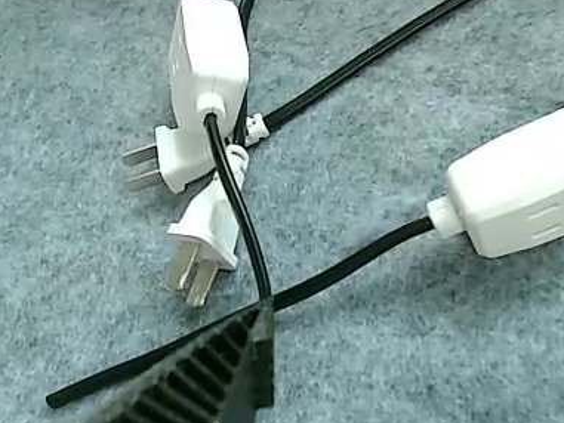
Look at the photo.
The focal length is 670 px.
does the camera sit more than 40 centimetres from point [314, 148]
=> no
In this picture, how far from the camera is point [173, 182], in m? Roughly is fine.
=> 0.22
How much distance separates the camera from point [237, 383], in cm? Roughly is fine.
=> 11
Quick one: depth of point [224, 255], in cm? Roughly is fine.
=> 19
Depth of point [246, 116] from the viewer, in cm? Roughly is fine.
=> 23
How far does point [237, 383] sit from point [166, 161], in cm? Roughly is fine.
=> 12
